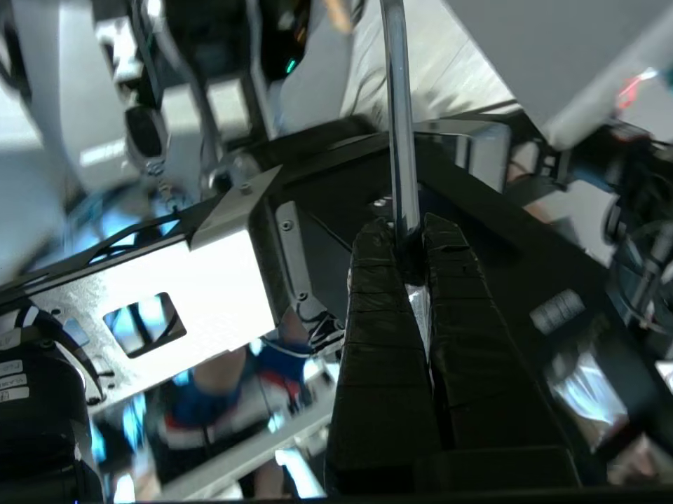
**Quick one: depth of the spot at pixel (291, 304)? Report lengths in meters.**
0.473

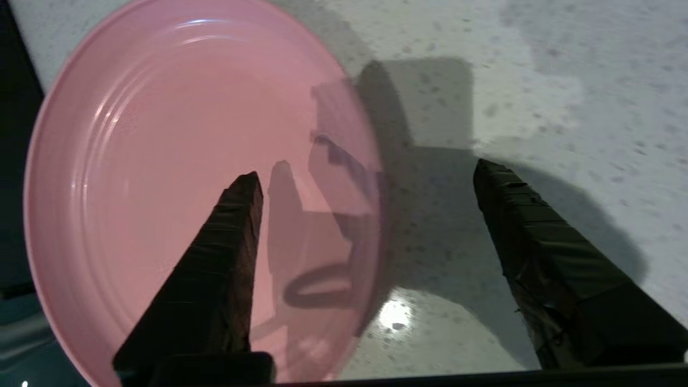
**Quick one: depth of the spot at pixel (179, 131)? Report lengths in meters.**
0.208

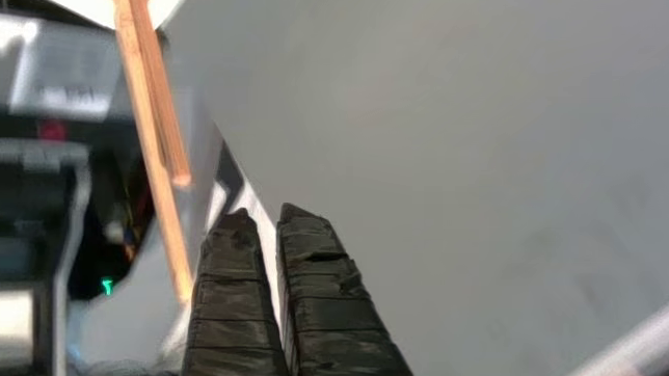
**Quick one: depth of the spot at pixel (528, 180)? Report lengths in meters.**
0.238

